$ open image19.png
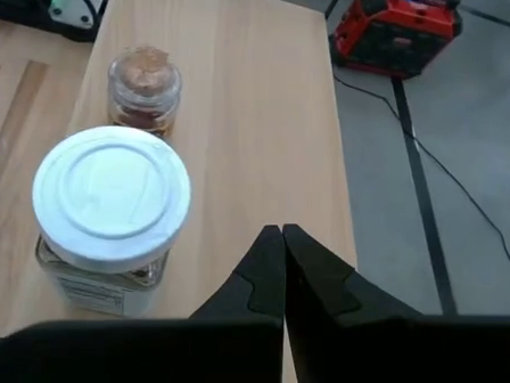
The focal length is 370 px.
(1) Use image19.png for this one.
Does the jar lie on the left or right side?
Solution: left
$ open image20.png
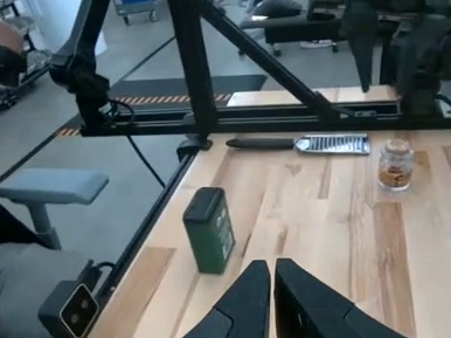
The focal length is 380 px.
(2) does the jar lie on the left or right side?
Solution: right
